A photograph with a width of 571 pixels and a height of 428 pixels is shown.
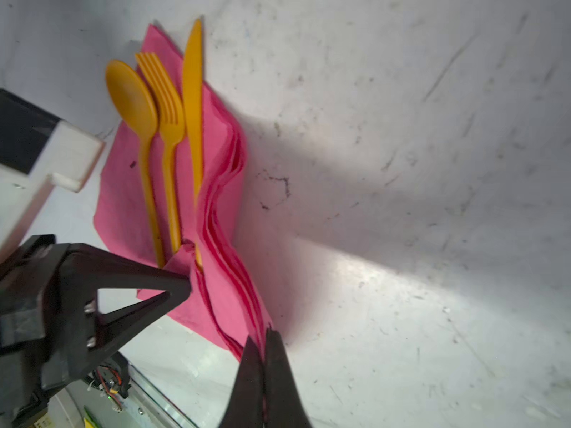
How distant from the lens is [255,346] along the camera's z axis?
3.28 inches

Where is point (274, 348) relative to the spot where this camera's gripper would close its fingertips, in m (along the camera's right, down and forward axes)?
(0.007, -0.005, -0.013)

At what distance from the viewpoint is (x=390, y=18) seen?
0.292ft

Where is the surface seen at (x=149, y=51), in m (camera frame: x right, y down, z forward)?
(-0.082, -0.091, 0.134)

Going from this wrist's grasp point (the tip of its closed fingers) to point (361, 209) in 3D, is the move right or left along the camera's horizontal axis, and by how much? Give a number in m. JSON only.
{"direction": "right", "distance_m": 0.045}

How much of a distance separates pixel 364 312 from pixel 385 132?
0.083m

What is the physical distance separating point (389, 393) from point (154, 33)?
0.228 metres

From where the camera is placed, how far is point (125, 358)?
0.306 m

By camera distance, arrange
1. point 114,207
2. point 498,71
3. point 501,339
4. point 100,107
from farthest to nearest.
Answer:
point 114,207 > point 100,107 > point 501,339 > point 498,71

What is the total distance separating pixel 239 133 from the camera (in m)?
0.126

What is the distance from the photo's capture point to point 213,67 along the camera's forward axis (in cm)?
12.4

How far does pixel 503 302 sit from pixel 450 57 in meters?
0.087

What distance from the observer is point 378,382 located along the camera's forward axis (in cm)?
13.8

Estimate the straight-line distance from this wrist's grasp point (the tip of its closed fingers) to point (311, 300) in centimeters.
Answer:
5.2

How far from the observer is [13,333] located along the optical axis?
0.302ft

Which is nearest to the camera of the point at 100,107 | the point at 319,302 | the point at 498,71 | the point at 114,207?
the point at 498,71

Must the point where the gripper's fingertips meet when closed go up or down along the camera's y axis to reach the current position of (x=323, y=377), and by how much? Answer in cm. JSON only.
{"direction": "down", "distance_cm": 4.7}

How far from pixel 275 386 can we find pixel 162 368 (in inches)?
10.25

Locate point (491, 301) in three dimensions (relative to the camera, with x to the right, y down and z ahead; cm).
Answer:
(7.9, 3.2, 10.4)

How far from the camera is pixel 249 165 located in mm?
132

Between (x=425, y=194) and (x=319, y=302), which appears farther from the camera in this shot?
(x=319, y=302)

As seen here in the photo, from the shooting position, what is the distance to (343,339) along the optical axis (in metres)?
0.139

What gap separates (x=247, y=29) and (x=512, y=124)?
110 mm

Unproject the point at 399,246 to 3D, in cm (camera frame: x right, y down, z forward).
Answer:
(4.9, 1.3, 11.2)

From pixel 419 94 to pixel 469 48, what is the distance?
17 mm

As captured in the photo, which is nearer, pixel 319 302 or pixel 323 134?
pixel 323 134

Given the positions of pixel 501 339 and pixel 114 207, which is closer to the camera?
pixel 501 339
